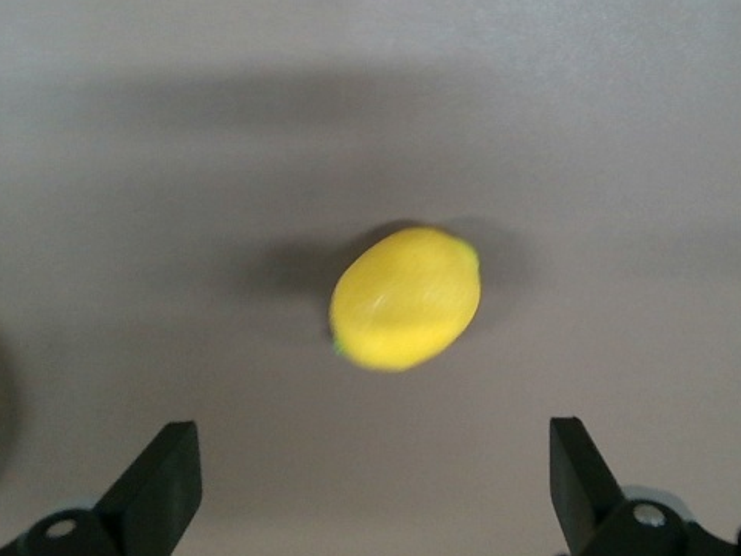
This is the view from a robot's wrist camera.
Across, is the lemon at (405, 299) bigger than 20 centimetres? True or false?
False
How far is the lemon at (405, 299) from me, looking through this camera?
28.8 centimetres
